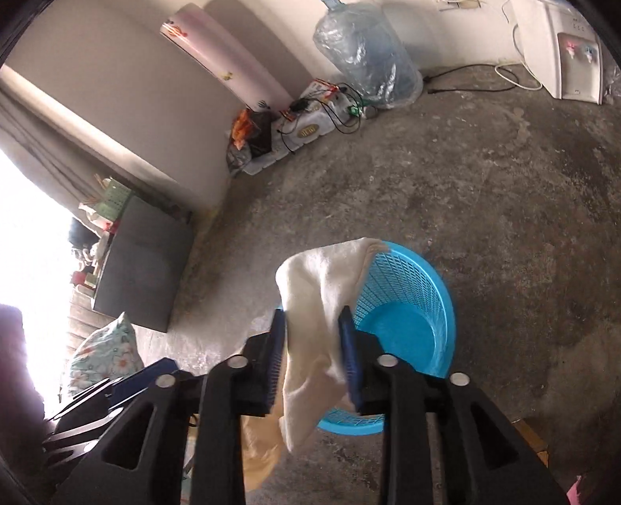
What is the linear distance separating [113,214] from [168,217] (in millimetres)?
294

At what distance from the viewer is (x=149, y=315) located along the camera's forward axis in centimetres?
94.5

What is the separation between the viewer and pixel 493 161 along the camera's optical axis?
1.456ft

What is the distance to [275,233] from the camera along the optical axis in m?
0.790

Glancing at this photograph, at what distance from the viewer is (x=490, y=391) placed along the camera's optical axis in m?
0.288

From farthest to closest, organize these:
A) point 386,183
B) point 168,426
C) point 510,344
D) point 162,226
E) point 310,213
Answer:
point 162,226
point 310,213
point 386,183
point 510,344
point 168,426

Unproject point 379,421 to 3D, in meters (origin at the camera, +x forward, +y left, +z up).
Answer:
(0.218, -0.078, -0.189)

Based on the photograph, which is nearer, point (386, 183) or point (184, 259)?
point (386, 183)

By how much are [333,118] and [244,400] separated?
91.9 centimetres

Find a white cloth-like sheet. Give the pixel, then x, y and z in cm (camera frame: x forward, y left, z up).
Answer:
[318,288], at (12.7, -0.4, -1.9)

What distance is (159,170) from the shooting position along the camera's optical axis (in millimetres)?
889

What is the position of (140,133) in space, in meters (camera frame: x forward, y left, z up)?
(0.783, 0.745, 0.528)

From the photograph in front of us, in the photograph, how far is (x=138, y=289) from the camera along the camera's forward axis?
2.970 ft

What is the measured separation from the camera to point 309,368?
111 millimetres

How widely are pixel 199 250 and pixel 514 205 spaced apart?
1.203 metres

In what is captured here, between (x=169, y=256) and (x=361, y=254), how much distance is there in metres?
1.165

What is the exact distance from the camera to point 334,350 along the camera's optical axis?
0.110 metres

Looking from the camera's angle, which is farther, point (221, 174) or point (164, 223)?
point (221, 174)
